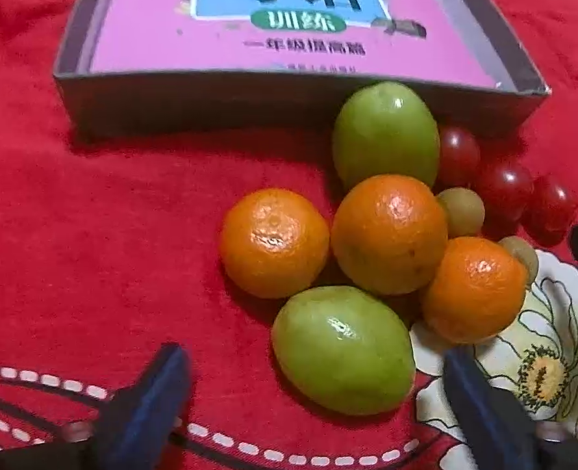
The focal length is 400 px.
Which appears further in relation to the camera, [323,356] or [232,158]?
[232,158]

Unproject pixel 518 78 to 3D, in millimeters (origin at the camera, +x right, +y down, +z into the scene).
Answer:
(125, -88, 184)

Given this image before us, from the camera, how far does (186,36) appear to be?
17.9 cm

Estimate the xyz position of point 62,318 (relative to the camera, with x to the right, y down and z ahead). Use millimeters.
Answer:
(-79, 28, 122)

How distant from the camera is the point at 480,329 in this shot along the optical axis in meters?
0.131

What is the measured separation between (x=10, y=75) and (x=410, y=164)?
20.4 cm

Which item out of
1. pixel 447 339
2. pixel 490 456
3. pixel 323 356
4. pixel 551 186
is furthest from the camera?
pixel 551 186

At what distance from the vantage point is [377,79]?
0.143 metres

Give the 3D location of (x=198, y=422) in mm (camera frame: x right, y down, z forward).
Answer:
(-31, 61, 120)

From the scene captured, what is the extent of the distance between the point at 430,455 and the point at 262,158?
5.28 inches

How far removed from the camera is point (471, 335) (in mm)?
133

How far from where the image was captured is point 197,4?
0.625 ft

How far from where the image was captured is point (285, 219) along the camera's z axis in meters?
0.132

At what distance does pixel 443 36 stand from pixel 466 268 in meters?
0.163

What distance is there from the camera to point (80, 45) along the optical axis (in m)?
0.146

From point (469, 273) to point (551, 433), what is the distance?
0.073 m

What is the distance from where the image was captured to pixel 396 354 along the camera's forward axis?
12.0 cm

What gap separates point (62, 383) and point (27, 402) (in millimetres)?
17

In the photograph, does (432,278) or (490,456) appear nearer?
(490,456)

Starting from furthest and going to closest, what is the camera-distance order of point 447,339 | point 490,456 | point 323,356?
1. point 447,339
2. point 323,356
3. point 490,456

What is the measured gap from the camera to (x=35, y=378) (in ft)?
0.367

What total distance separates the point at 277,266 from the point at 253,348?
3.0cm

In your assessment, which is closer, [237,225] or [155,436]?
[155,436]
